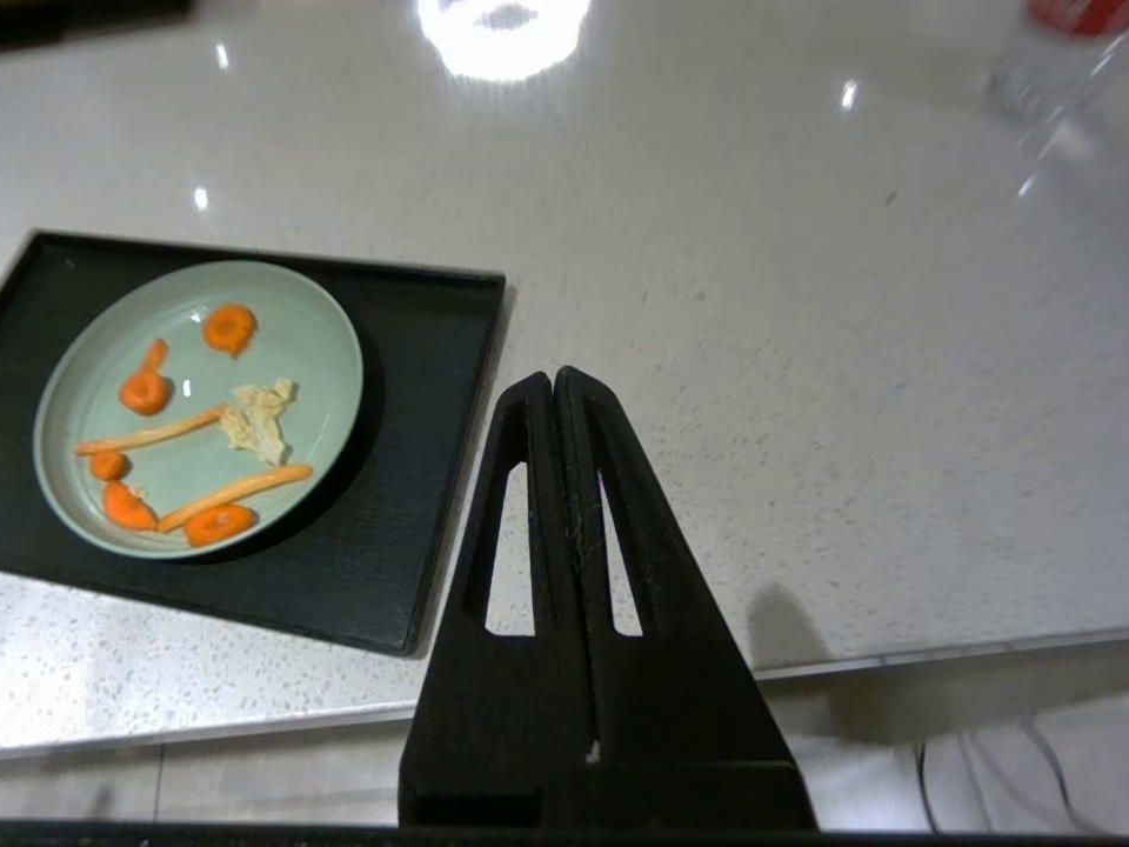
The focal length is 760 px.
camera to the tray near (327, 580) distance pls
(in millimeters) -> Close to 374 mm.
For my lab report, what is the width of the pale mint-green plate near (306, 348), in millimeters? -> I'd estimate 185 mm.
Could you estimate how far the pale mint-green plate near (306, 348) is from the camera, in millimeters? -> That's 451 mm.
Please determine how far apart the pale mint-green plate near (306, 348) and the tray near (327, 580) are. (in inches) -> roughly 5.8 in
